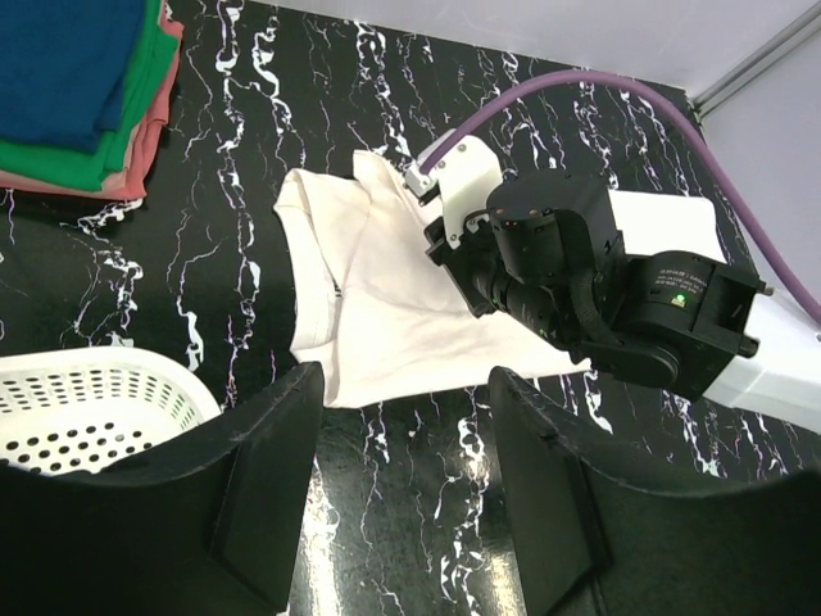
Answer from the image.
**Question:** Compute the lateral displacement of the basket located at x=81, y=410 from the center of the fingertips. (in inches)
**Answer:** left by 9.6 inches

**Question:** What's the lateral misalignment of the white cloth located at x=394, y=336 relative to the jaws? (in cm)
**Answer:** left by 1.7 centimetres

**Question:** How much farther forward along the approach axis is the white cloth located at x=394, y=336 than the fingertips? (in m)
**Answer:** approximately 0.213 metres

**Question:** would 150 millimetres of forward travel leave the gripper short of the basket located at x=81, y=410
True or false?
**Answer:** false

